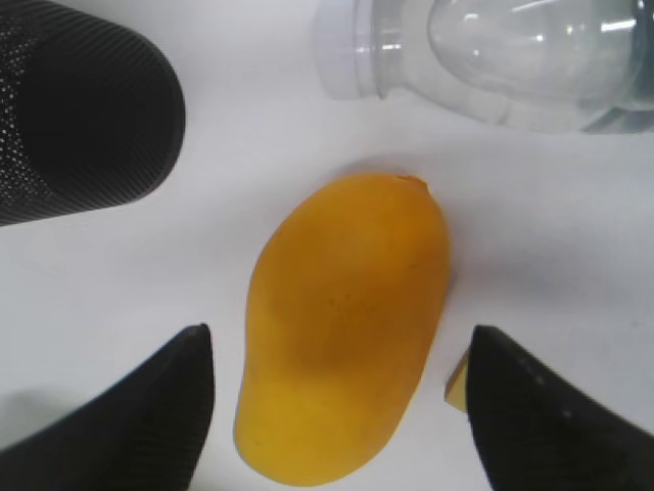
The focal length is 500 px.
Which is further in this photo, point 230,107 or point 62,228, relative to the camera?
point 62,228

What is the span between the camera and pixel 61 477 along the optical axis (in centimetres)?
6.3

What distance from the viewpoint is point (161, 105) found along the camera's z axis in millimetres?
199

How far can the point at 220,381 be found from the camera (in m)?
0.224

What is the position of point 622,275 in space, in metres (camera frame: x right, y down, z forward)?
(0.103, 0.017, 0.177)

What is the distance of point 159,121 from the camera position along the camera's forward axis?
0.198 metres

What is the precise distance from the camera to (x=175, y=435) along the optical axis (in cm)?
9.7

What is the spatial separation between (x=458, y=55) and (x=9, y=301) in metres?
0.234

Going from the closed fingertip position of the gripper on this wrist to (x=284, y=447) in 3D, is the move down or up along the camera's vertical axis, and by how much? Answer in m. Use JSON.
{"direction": "down", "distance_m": 0.041}

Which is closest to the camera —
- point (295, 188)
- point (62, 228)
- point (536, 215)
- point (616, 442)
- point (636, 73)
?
point (616, 442)

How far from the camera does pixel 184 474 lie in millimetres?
102

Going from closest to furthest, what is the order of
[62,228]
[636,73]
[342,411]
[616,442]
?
[616,442], [636,73], [342,411], [62,228]

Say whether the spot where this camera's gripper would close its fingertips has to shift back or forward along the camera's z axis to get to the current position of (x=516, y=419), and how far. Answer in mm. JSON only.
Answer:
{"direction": "back", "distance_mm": 29}

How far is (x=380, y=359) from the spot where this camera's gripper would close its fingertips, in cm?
3.7

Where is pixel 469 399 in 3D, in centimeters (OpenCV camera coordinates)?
(3.3, 4.0, 11.7)

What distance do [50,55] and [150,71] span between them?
0.049 meters

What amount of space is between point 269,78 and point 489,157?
0.090 meters

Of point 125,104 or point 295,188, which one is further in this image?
point 295,188

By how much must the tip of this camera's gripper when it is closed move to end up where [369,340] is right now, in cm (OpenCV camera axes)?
(1.0, 0.2, 3.0)

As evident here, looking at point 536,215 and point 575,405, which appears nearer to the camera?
point 575,405

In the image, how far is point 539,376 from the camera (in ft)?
0.302

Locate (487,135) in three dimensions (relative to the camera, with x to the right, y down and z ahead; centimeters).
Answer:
(5.7, -3.3, 18.1)

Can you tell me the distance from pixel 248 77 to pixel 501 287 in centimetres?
12.7

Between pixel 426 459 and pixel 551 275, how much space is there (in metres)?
0.090

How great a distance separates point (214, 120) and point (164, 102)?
20 millimetres

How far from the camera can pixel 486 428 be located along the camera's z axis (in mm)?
106

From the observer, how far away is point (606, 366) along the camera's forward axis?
0.598 ft
